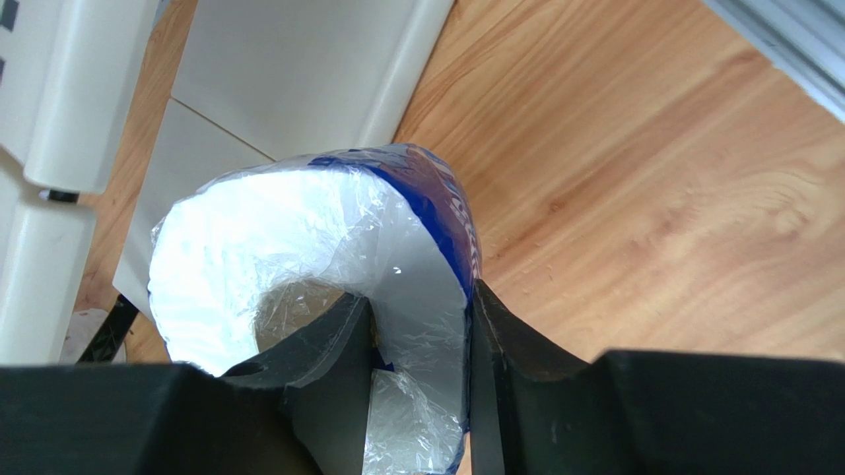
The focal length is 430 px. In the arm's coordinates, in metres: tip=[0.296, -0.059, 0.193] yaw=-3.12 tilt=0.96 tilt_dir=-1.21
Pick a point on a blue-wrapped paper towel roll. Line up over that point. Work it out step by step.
Blue-wrapped paper towel roll: pixel (298, 218)
Going straight down, the gripper lands at: (526, 258)
Offset right in the picture ≈ -0.014 m
Offset up in the picture ≈ 0.022 m
Picture right, in the arm's axes = (cos(yaw), sin(yaw)) = (cos(-3.12), sin(-3.12)) = (-1.000, -0.022)
Picture up, in the arm's axes = (-sin(yaw), cos(yaw)) = (0.022, -1.000)
Move = offset right × picture right + offset up × picture up = -0.014 × (-1.000, -0.022) + 0.022 × (0.022, -1.000) = (0.014, -0.022) m
Target = tip + move = (0.296, -0.059) + (0.014, -0.022) = (0.310, -0.081) m
Length of the move = √(0.014² + (-0.022)²) = 0.026 m
Lined up before moving (within 0.02 m)? 0.026 ≥ 0.02, so no
